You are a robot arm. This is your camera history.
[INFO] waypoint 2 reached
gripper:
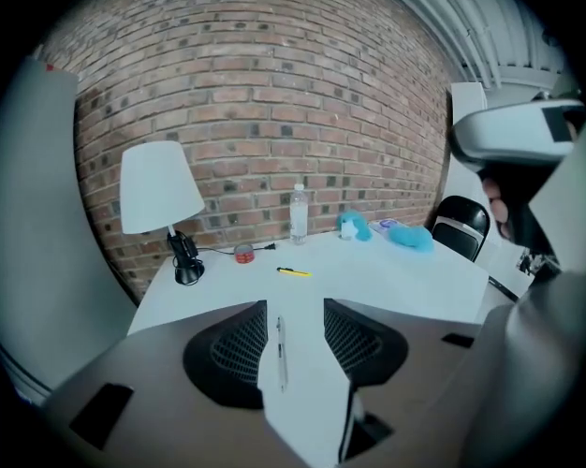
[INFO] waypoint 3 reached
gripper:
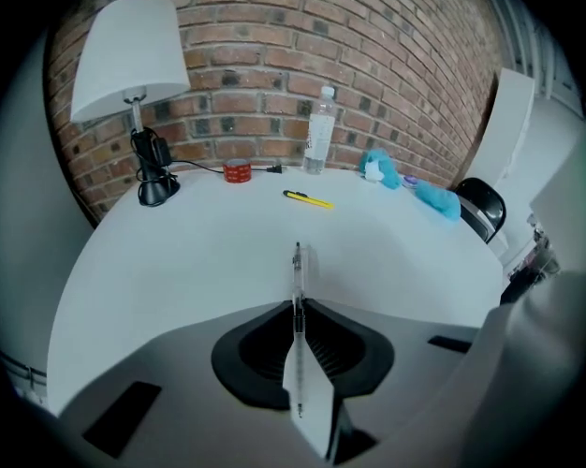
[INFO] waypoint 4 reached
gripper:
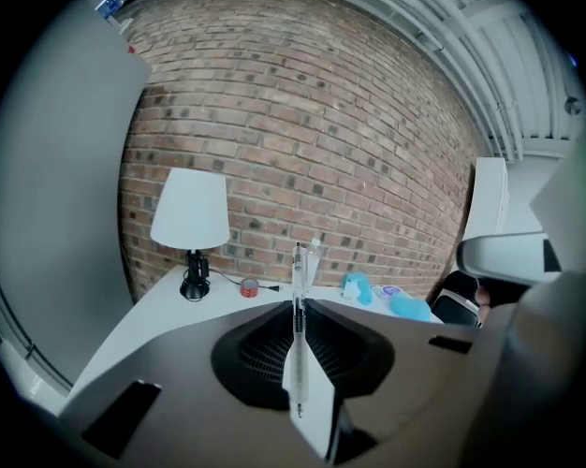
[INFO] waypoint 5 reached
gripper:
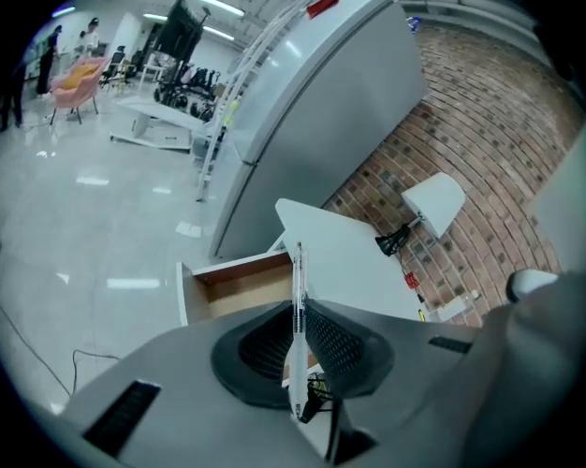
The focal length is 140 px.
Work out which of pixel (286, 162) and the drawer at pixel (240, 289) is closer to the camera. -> the drawer at pixel (240, 289)
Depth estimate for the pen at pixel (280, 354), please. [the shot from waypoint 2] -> 8.2 inches
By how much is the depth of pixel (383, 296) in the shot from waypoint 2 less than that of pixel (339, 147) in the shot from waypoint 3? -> 3.6 inches
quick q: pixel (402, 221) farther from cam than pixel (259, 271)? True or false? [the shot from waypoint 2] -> true
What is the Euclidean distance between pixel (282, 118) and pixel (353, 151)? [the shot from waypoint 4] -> 11.4 inches
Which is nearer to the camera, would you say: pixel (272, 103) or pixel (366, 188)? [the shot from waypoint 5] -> pixel (272, 103)
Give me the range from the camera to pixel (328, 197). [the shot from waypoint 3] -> 11.5 inches
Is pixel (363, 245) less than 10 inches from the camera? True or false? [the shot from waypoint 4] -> false
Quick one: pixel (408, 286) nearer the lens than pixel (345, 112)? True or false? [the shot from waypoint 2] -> true
